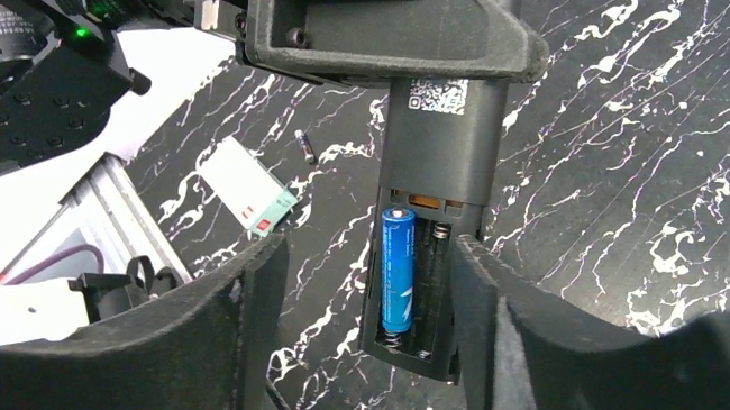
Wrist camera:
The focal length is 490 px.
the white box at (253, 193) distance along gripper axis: 24.8 cm
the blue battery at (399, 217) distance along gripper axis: 1.1 cm
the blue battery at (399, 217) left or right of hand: Right
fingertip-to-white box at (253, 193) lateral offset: 13.6 cm left
